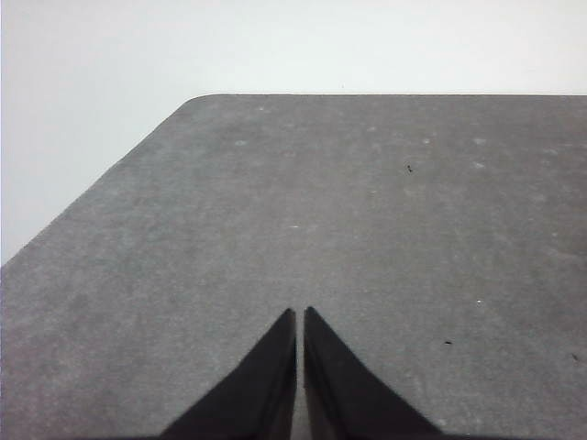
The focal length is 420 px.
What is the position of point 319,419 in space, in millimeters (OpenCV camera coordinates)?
(4, 46, 97)

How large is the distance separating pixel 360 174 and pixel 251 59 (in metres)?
0.337

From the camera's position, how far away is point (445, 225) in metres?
0.363

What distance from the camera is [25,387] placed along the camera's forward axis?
0.240 metres

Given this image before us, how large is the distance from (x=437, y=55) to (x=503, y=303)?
476 mm

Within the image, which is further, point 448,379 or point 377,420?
point 448,379

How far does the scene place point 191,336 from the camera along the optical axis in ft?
0.880

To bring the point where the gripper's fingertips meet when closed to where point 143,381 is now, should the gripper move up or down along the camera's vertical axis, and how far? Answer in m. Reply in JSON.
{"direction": "down", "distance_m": 0.063}

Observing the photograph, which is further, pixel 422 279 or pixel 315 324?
pixel 422 279

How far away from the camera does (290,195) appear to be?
16.34 inches

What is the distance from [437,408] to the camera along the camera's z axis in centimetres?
22.3

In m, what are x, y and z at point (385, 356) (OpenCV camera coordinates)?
(0.051, 0.082, 0.252)

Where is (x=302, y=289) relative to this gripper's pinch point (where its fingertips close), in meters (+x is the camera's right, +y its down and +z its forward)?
(0.000, 0.020, 0.179)

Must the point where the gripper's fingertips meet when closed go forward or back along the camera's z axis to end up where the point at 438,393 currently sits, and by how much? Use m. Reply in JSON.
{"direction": "forward", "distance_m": 0.107}

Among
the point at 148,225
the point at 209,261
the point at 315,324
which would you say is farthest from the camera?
the point at 148,225

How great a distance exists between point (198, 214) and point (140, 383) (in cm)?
18.1

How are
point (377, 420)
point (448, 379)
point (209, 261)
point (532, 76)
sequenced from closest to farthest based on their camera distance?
point (377, 420) < point (448, 379) < point (209, 261) < point (532, 76)

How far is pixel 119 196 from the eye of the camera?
0.422 meters

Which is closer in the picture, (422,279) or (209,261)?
(422,279)

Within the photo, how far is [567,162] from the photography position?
1.502ft

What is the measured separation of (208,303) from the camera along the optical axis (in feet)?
0.957

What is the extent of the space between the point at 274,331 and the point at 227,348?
6.52 inches

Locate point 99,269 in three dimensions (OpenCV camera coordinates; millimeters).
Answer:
(-156, 39, 326)

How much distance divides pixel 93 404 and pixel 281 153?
1.105ft

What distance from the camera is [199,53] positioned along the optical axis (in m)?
0.675

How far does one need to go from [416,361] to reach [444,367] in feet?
0.051

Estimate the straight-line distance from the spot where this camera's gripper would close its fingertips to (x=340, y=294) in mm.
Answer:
177
